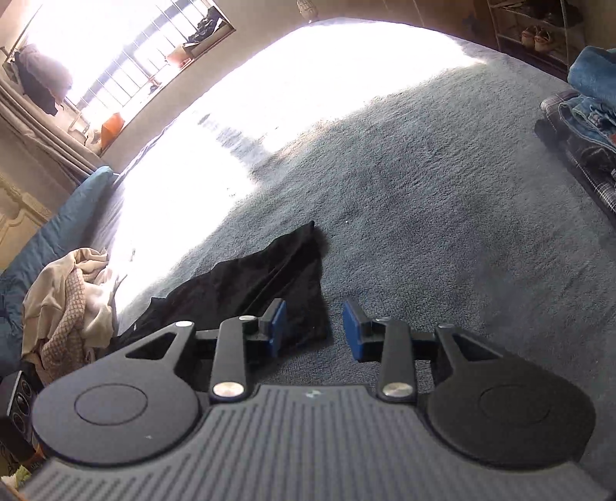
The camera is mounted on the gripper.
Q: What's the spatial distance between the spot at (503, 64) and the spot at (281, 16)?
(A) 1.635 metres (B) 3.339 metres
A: A
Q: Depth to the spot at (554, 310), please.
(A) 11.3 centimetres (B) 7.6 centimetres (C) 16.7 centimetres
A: C
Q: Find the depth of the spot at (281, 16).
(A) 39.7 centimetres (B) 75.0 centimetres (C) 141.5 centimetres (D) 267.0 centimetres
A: C
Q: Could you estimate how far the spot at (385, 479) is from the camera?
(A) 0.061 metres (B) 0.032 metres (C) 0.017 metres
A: B
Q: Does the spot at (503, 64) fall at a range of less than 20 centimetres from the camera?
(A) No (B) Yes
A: A
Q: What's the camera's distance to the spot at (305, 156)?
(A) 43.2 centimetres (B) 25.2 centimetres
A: A
